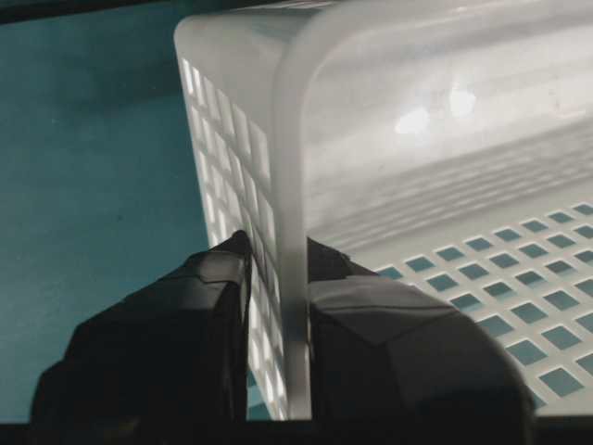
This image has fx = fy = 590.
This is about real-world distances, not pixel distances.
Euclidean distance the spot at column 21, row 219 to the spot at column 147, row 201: 4.7 centimetres
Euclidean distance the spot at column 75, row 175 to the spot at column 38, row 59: 4.4 centimetres
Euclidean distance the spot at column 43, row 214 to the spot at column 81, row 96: 4.7 centimetres
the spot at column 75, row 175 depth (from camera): 22.4 centimetres
